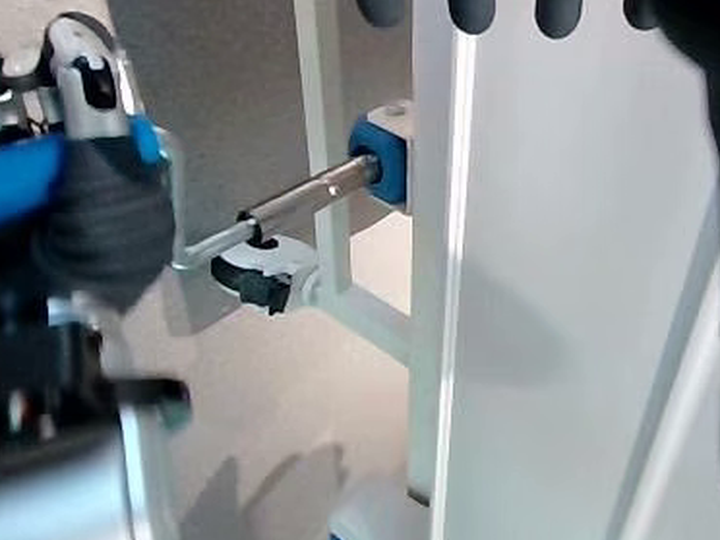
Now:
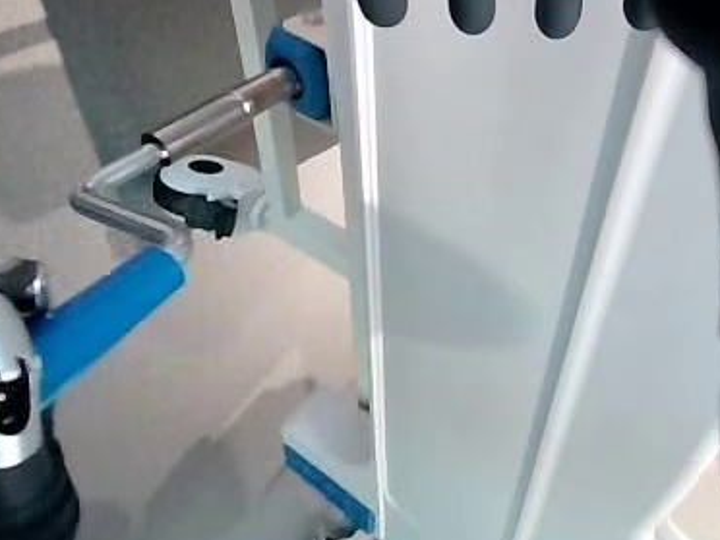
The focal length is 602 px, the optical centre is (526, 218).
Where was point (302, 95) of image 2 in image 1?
[380, 180]
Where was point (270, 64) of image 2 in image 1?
[352, 152]
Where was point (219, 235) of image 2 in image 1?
[272, 310]
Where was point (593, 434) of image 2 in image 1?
[679, 531]
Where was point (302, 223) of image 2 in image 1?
[352, 299]
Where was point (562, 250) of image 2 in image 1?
[654, 334]
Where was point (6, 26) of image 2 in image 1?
hidden
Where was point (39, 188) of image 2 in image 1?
hidden
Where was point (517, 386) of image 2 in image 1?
[596, 475]
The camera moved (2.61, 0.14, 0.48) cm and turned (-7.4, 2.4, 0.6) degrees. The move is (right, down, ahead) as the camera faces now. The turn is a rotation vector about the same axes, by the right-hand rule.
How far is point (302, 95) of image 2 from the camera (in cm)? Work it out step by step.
In image 1: (380, 180)
Lens distortion: small
Without the rotation = (380, 180) rotated by (7.4, -2.4, -0.6) degrees = (349, 102)
Shift in x = 349 - 302 = 47 px
Pixels from centre = 349 - 526 = -177 px
Depth = (focal length × move right - pixels from centre × move ahead) / shift = (602 × 2.61 - (-177) × 0.48) / 47 = (1571.22 - (-84.96)) / 47 = 1656.18 / 47 = 35.2 cm
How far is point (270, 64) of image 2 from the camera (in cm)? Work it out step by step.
In image 1: (352, 152)
Lens distortion: small
Without the rotation = (352, 152) rotated by (7.4, -2.4, -0.6) degrees = (319, 72)
Shift in x = 319 - 270 = 49 px
Pixels from centre = 319 - 526 = -207 px
Depth = (focal length × move right - pixels from centre × move ahead) / shift = (602 × 2.61 - (-207) × 0.48) / 49 = (1571.22 - (-99.36)) / 49 = 1670.58 / 49 = 34.1 cm
